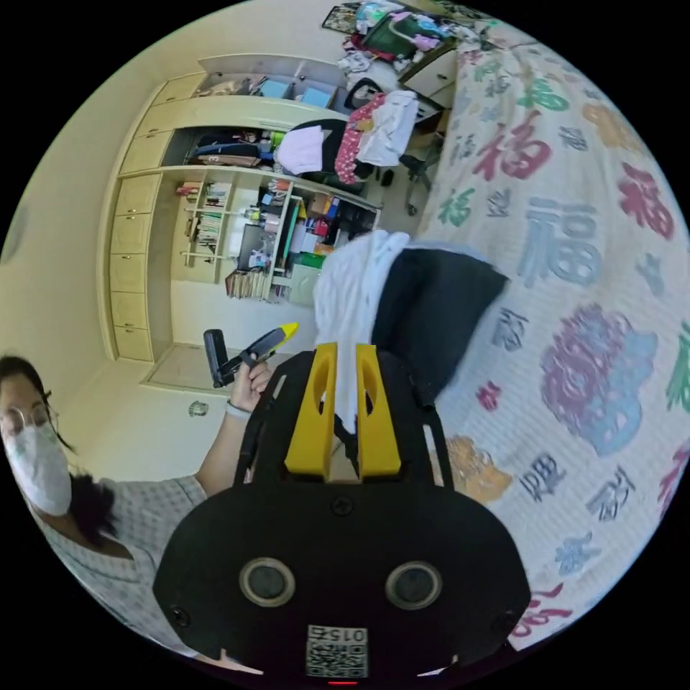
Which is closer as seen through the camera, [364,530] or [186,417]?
[364,530]

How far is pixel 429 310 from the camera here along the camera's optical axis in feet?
0.697

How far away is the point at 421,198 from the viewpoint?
3.101ft

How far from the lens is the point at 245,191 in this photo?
147.1cm

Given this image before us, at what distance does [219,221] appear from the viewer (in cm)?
150.0

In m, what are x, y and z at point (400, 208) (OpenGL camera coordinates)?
(0.392, 0.972, -1.176)

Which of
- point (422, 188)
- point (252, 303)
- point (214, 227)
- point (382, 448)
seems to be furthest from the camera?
point (252, 303)

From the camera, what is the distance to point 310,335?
2.510m

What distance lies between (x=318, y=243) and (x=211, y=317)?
1450mm

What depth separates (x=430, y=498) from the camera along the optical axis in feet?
0.144

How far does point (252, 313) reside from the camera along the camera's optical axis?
211.6cm

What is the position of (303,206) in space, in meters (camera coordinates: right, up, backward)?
(-0.354, 1.232, -1.490)

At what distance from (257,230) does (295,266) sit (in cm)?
56.4

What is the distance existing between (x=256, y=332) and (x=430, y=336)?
91.72 inches

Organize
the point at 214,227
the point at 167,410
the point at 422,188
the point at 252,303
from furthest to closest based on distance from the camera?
the point at 252,303, the point at 214,227, the point at 167,410, the point at 422,188

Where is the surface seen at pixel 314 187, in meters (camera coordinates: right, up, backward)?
(-0.235, 1.258, -1.286)

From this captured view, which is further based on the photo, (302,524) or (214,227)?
(214,227)

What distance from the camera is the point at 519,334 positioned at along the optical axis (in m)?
0.217

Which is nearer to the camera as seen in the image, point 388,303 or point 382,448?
point 382,448

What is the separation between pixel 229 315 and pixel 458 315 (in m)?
2.372

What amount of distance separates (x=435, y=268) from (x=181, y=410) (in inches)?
72.24

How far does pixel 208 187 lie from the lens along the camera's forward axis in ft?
4.275

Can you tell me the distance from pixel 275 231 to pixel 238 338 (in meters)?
1.339
